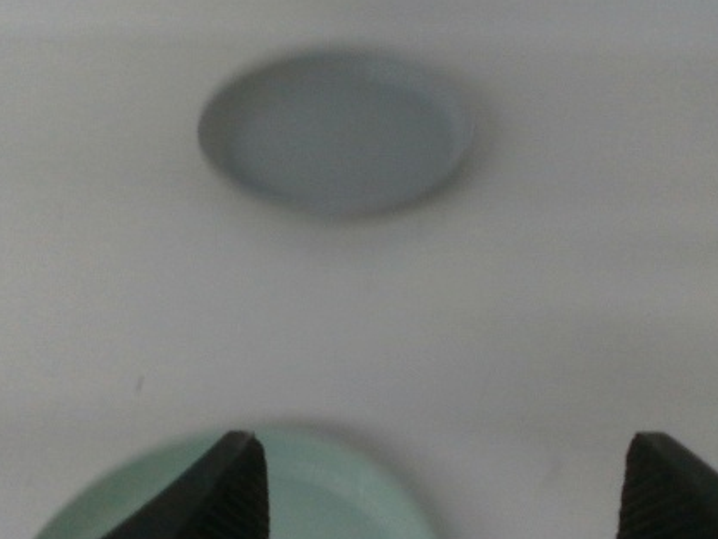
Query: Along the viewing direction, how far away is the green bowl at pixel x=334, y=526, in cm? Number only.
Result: 34.9
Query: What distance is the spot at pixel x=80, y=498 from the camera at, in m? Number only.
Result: 0.351
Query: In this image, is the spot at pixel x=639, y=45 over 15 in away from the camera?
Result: Yes.
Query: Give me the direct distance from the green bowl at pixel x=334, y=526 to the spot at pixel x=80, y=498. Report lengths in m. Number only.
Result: 0.113
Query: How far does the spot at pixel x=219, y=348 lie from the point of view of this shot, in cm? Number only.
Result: 42.1
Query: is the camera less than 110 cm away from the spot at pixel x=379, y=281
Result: Yes.
